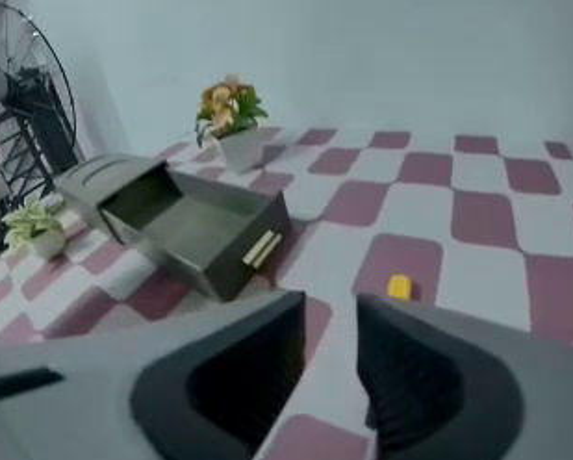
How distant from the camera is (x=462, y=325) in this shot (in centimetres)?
7.6

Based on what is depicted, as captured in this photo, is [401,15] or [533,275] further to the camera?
[401,15]

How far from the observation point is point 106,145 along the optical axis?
115.6 cm

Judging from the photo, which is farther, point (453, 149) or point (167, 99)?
point (167, 99)

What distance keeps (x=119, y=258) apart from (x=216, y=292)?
0.181 metres

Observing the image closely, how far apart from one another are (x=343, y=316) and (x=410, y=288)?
59 millimetres

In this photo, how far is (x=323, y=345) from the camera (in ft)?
0.704

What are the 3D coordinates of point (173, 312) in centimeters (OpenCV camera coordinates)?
(-10.8, 8.0, 27.2)

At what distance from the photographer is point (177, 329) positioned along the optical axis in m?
0.086

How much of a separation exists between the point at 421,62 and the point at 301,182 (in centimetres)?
25.3

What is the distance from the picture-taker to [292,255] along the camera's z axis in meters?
0.293

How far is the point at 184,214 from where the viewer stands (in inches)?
14.83

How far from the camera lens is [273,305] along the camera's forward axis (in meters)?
0.105

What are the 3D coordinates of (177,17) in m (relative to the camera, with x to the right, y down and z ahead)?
(-0.277, -0.464, 0.522)

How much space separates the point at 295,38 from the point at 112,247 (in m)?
0.433

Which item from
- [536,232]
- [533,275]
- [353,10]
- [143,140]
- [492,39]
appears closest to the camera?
[533,275]

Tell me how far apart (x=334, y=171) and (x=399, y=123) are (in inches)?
5.98

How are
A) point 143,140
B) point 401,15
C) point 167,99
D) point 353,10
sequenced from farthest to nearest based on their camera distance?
point 143,140, point 167,99, point 353,10, point 401,15

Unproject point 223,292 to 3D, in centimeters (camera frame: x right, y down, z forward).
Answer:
(-5.6, 5.5, 25.8)

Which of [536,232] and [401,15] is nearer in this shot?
[536,232]

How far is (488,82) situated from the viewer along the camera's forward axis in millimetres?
286

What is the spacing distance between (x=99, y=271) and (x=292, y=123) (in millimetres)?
413

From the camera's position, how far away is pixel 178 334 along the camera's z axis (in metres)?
0.082
